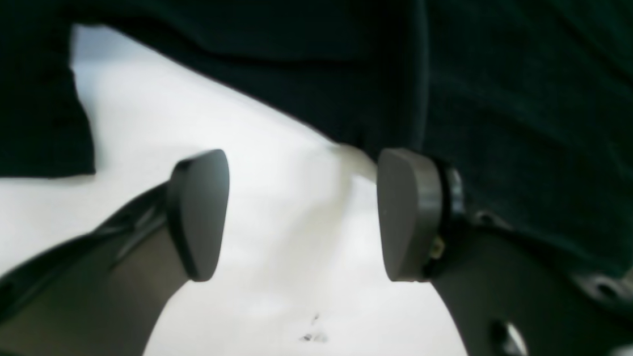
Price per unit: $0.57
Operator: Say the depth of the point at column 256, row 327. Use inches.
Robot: 6.1
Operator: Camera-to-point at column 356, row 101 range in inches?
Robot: 5.8
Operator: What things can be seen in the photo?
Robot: Dark cloth, white surface, two gripper fingers
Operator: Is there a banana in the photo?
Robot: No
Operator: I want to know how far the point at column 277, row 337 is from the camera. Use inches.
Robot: 6.1
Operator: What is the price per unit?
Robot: $0.57
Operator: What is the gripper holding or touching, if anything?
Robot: Dark cloth, at the right finger
